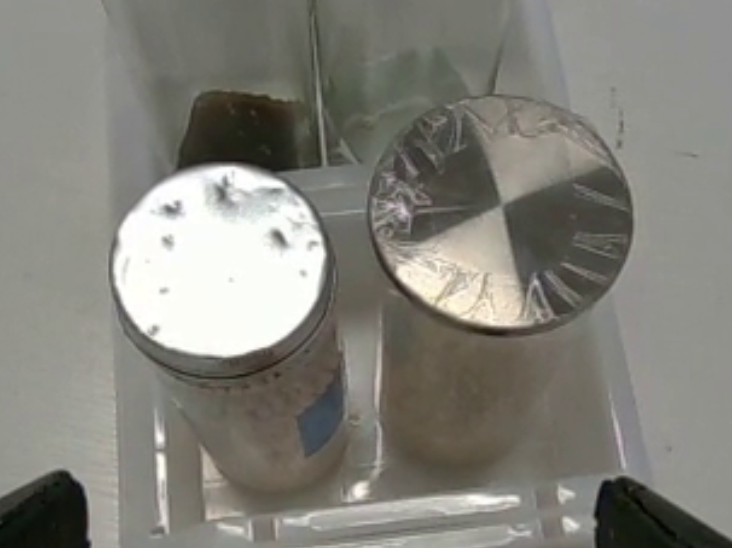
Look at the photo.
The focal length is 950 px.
Which is nearest the camera out of point column 230, row 245 and point column 184, row 83? -> Point column 230, row 245.
Could you estimate how far point column 346, row 411 is from the camera? -> 37.6cm.
How far into the scene is point column 626, row 440, counting from the camera? -> 30.0cm.
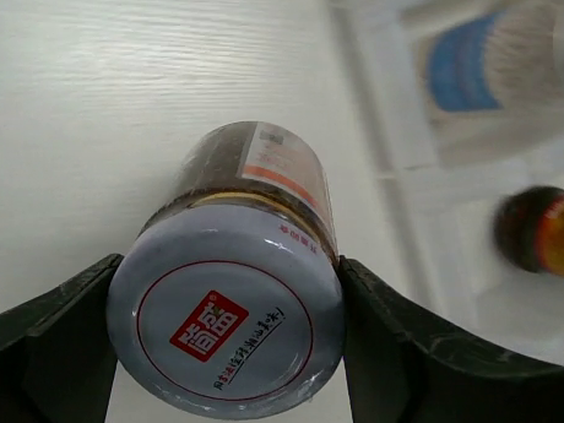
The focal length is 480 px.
Which is nearest the camera out of point column 63, row 402 and point column 240, row 182? -> Point column 63, row 402.
Could you estimate how far point column 296, row 340 is from the camera? -> 11.6cm.
How far into the scene is point column 34, row 14, counting from the camera? -> 26.9cm.
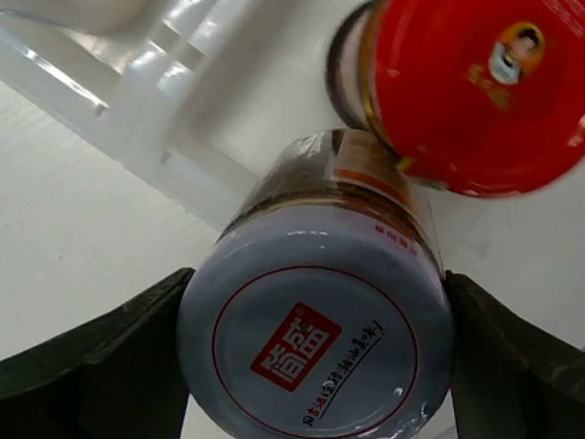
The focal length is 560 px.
Could you estimate how far point column 88, row 255 is from the camera? -> 28.2cm.
How far into the scene is point column 572, row 217, counting from the camera? -> 28.6cm.
